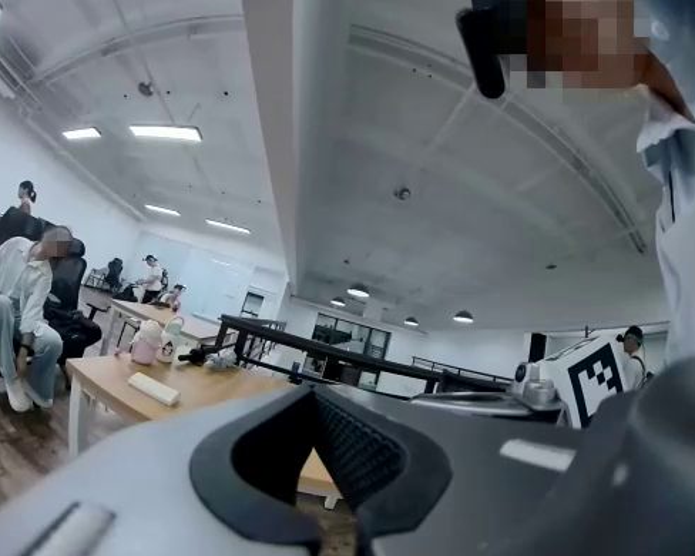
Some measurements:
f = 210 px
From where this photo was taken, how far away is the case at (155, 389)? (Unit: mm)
430
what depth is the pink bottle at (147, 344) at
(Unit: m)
0.564
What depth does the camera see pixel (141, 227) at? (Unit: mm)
4259
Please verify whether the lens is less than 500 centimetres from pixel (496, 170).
Yes.
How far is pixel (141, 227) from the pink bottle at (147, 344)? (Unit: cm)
645.6
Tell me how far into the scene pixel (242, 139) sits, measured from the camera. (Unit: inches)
112.8
